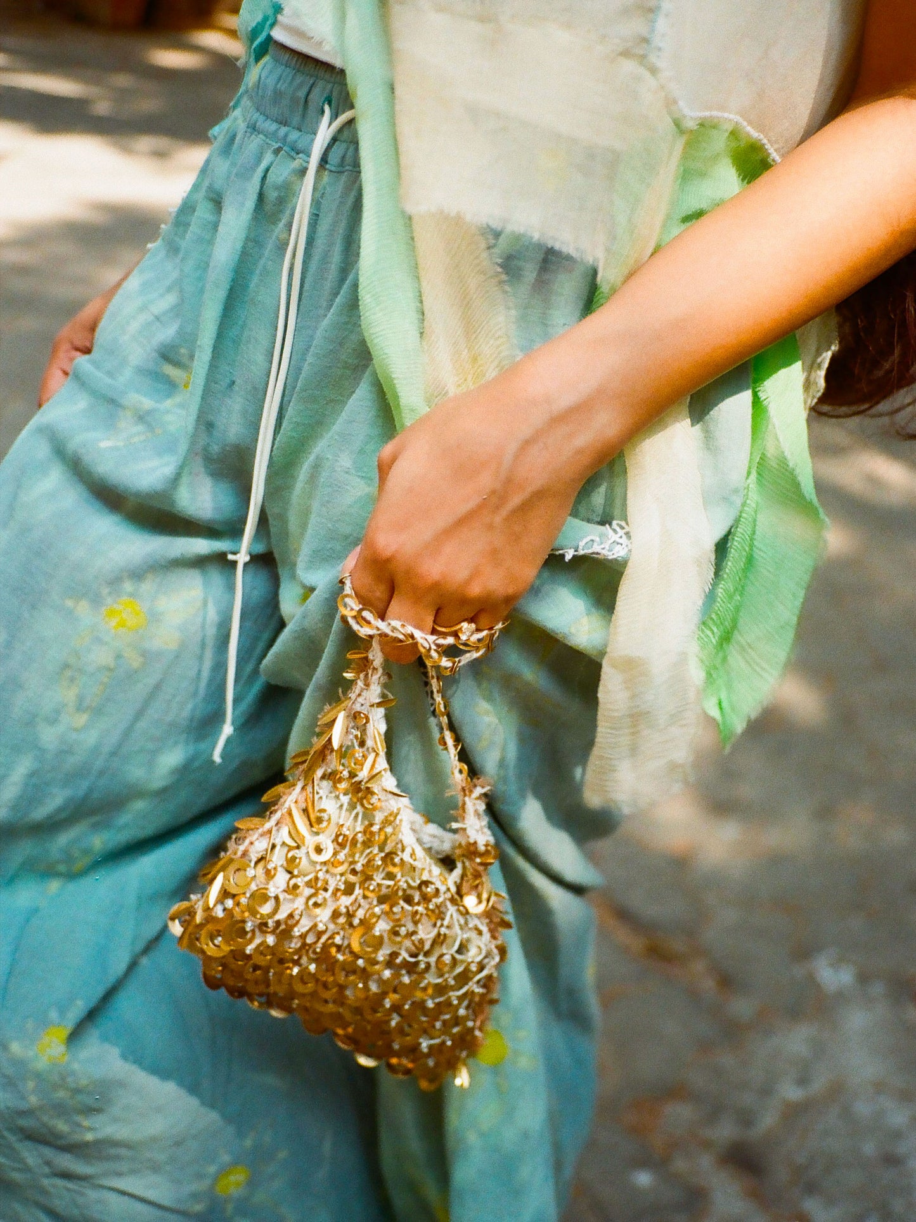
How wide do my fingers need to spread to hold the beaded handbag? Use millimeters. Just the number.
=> 119
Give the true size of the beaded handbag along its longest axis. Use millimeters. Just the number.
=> 192
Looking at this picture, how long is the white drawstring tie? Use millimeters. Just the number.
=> 268
